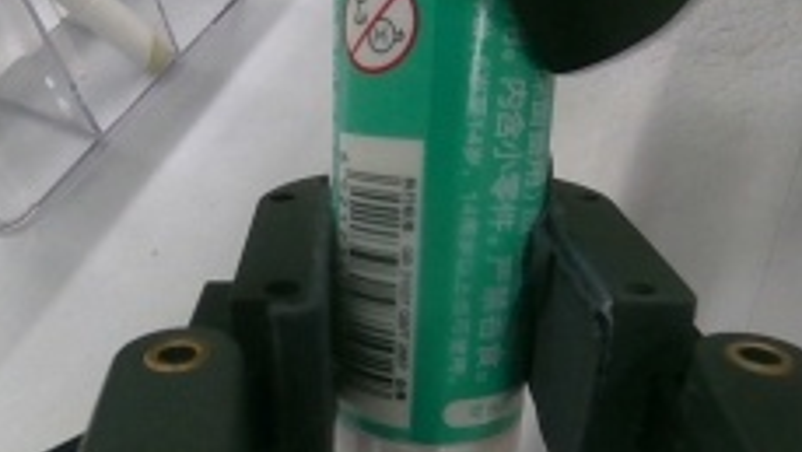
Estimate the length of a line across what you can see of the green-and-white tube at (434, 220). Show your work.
Actual size ≈ 2.1 cm
Edge pixels: (337, 220), (534, 220)
Size in the image = 534 - 337 = 197 px
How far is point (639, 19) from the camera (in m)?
0.07
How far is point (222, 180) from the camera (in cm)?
22.6
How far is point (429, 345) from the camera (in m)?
0.08
